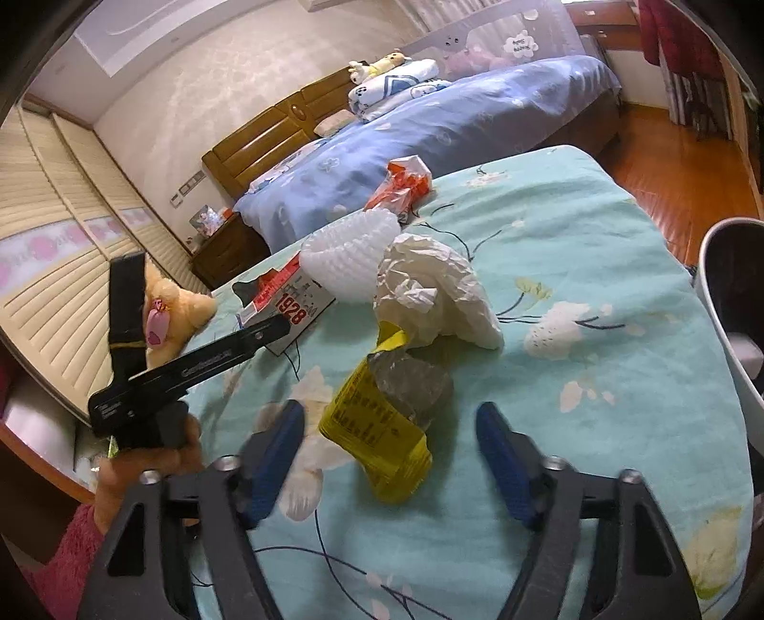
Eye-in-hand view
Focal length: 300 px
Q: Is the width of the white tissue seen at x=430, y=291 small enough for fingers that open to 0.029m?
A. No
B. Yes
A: A
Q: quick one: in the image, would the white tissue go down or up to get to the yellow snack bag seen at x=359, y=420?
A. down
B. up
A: A
